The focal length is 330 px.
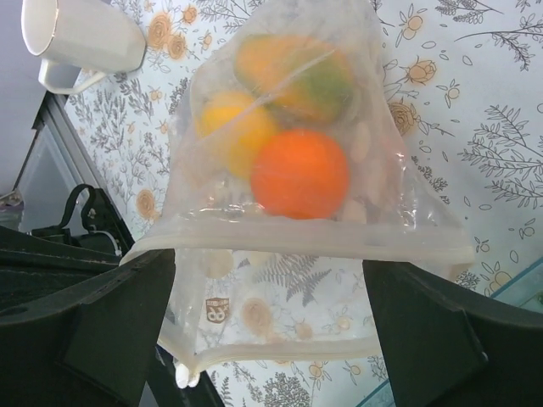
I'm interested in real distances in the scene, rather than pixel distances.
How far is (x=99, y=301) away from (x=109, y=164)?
0.460m

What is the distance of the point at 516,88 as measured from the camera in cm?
22.4

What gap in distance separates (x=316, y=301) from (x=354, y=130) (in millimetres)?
161

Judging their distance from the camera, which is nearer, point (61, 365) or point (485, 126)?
point (61, 365)

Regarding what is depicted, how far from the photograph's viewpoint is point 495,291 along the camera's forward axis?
0.237 metres

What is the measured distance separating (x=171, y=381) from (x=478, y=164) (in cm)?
43.5

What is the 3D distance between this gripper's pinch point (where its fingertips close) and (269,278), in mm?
203

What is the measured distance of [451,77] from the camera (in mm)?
244

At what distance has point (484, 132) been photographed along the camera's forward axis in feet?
0.772

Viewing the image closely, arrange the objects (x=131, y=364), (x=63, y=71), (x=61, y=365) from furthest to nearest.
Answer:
(x=63, y=71), (x=131, y=364), (x=61, y=365)

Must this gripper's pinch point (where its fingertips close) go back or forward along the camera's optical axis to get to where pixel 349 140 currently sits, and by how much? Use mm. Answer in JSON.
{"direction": "forward", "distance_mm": 114}

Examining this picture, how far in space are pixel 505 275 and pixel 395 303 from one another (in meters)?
0.177

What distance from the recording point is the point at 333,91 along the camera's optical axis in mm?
261

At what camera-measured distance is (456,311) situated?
7.4 cm

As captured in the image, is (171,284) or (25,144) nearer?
(171,284)

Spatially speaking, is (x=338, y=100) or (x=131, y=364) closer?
(x=131, y=364)

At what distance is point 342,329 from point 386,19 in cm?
26.8

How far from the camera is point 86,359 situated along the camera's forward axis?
0.258 feet

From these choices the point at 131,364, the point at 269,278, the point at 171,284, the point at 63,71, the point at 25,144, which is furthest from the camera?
the point at 25,144

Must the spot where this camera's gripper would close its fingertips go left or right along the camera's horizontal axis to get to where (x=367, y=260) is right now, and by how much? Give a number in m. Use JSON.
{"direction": "right", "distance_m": 0.042}

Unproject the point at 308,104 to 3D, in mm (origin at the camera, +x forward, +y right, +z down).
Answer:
(259, 29, -80)

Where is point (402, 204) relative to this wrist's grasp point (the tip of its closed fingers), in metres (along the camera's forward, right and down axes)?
(0.110, 0.103, -0.021)

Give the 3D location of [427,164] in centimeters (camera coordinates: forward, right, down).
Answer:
(25.7, 12.1, -3.3)

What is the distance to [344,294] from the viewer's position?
301 mm

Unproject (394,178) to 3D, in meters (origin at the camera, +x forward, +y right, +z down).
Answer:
(0.261, 0.097, -0.023)

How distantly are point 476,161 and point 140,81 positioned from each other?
15.86 inches

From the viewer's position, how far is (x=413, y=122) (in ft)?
0.855
